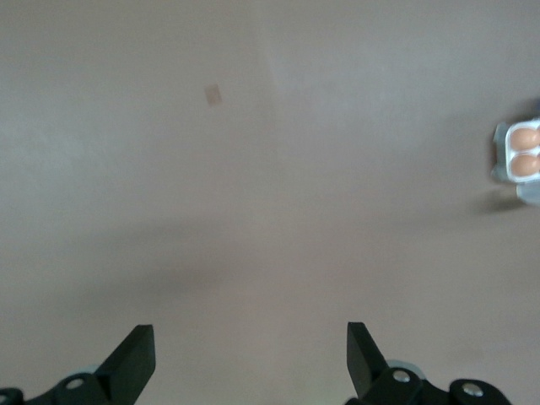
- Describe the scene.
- A mostly bare, greyish-beige surface fills the view, with a small faint tan patch near the upper middle. At the right edge, partly cut off, is a pale container holding brownish, egg-like objects. Two black gripper fingers reach in from the bottom.
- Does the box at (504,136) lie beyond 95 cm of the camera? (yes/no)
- no
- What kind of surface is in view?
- A plain, smooth greyish-beige surface
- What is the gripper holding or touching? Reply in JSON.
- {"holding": null, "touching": null}
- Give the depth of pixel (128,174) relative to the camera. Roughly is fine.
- 56 cm
